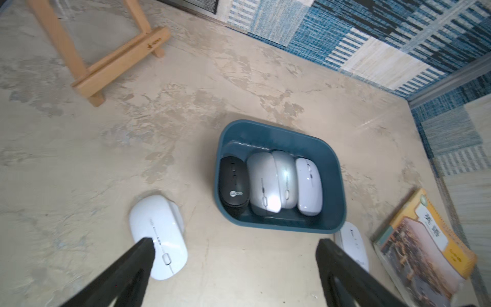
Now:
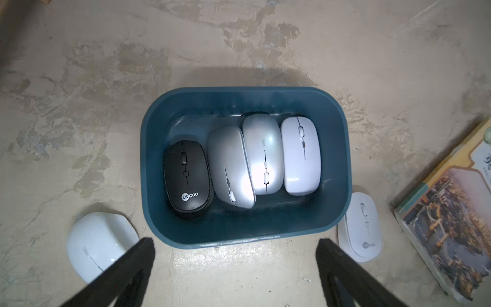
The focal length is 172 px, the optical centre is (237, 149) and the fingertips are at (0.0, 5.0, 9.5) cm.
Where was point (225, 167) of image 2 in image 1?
[262, 178]
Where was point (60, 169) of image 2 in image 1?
[136, 158]
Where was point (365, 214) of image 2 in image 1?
[354, 238]
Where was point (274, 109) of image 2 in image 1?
[290, 151]
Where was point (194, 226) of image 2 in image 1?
[235, 219]
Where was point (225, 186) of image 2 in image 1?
[260, 193]
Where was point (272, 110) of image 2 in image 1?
[289, 151]
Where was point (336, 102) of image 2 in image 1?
[333, 152]
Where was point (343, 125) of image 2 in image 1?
[338, 168]
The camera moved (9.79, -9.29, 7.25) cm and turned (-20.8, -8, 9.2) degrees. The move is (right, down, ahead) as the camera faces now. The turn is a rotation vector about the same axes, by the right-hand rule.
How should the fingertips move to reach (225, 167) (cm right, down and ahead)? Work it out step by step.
Match in image 1: (262, 178)
Lens distortion: small
Corrected for the turn = (262, 178) rotated by (20.8, 8, -9.2) degrees = (287, 108)
Parallax in x = 287 − 225 = 62 px
Pixels from centre = 287 − 237 = 50 px
Depth = (focal length × move right − pixels from centre × move ahead) / parallax = (172 × 9.79 − 50 × 7.25) / 62 = (1683.88 − 362.5) / 62 = 1321.38 / 62 = 21.3 cm
Right of the camera = (x − centre x) × depth / focal length = (225 − 237) × 21.3 / 172 = -1.5 cm
Down from the camera = (y − centre y) × depth / focal length = (167 − 149) × 21.3 / 172 = 2.2 cm
Offset = (right, down, depth) − fingertips = (-1.5, 2.2, 21.3) − (0.0, 5.0, 9.5) = (-1.5, -2.8, 11.8) cm
Would the fingertips close on that exact spot? no
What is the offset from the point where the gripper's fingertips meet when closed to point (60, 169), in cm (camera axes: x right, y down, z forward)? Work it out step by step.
Match in image 1: (136, 158)
Lens distortion: small
Corrected for the turn = (136, 158) rotated by (20.8, 8, -9.2) degrees = (161, 110)
Parallax in x = 161 − 60 = 101 px
Pixels from centre = 161 − 237 = -76 px
Depth = (focal length × move right − pixels from centre × move ahead) / parallax = (172 × 9.79 − (-76) × 7.25) / 101 = (1683.88 − (-551)) / 101 = 2234.88 / 101 = 22.1 cm
Right of the camera = (x − centre x) × depth / focal length = (60 − 237) × 22.1 / 172 = -22.7 cm
Down from the camera = (y − centre y) × depth / focal length = (169 − 149) × 22.1 / 172 = 2.6 cm
Offset = (right, down, depth) − fingertips = (-22.7, 2.6, 22.1) − (0.0, 5.0, 9.5) = (-22.7, -2.4, 12.6) cm
Would the fingertips close on that exact spot? no
